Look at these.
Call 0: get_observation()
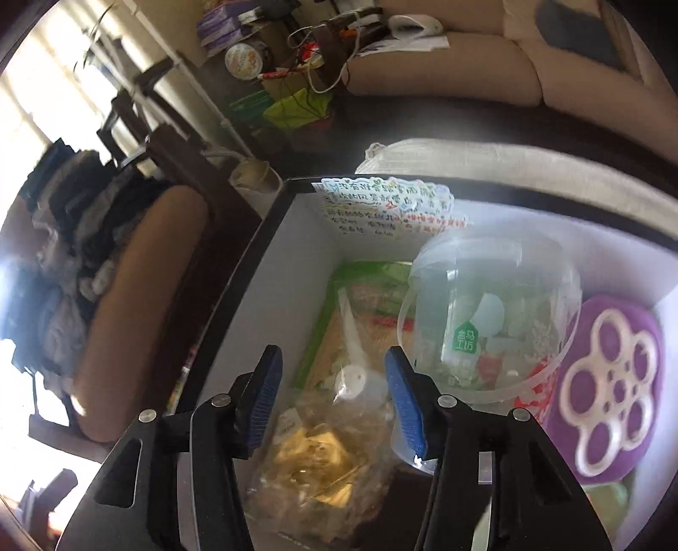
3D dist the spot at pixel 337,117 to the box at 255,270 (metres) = 0.99
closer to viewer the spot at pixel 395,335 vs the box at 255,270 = box at 255,270
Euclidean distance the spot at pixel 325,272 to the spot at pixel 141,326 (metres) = 0.51
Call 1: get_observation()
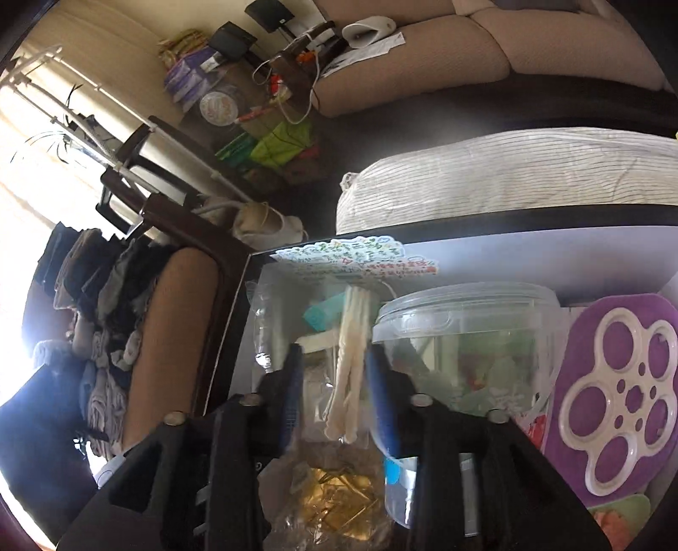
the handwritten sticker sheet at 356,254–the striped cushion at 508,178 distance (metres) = 0.19
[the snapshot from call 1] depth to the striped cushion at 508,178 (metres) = 0.21
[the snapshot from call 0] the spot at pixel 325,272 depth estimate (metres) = 0.23
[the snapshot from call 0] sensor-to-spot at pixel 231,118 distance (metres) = 0.81
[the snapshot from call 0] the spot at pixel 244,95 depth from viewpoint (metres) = 1.11
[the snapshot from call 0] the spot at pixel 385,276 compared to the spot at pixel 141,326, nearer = spot at pixel 385,276
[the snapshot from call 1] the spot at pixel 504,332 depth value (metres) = 0.08
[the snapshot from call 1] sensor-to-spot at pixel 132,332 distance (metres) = 0.53
